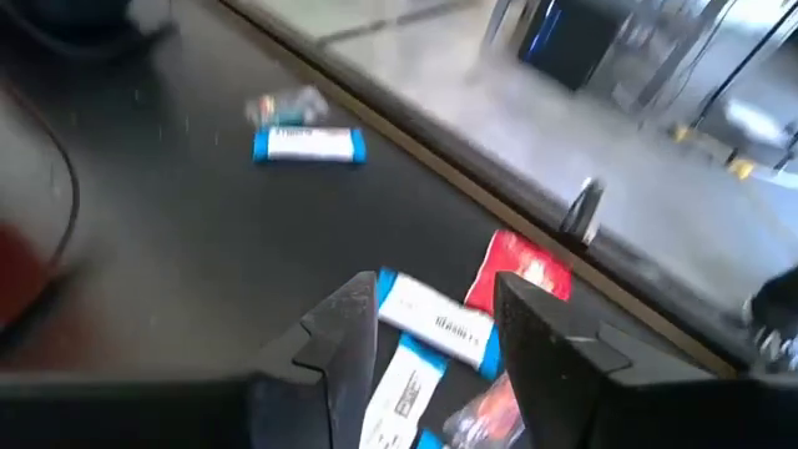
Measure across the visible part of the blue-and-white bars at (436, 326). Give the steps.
Physical span ≈ 3.5 cm
Edge pixels: (427, 343), (451, 299)
Apparent span = √((451 − 427)² + (343 − 299)²) = 50 px
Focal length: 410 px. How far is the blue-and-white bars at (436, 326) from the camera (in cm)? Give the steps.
Depth = focal length × physical span ÷ apparent span = 410 × 3.5 ÷ 50 = 28.7 cm
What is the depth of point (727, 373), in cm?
29.6
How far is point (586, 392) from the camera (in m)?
0.064
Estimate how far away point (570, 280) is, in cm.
32.5
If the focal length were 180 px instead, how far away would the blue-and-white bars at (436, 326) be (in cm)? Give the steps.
Depth = focal length × physical span ÷ apparent span = 180 × 3.5 ÷ 50 = 12.6 cm
